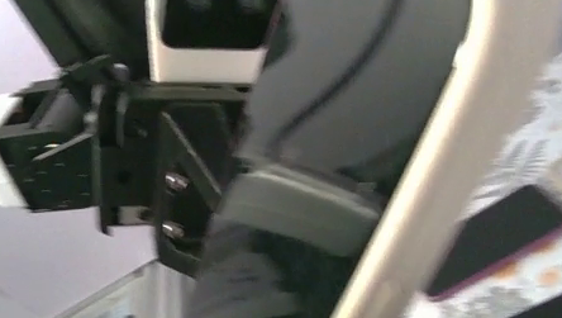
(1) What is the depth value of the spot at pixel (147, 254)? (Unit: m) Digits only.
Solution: 0.827
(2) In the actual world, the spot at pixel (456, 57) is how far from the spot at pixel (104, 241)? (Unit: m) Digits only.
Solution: 0.802
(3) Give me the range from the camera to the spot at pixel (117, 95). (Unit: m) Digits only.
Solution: 0.203
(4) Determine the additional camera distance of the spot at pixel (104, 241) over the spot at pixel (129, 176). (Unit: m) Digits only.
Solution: 0.590
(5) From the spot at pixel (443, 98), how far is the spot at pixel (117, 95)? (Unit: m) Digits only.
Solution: 0.157
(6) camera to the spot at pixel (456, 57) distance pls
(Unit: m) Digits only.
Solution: 0.070
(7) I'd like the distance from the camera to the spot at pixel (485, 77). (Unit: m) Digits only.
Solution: 0.067
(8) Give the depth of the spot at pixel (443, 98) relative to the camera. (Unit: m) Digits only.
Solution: 0.071
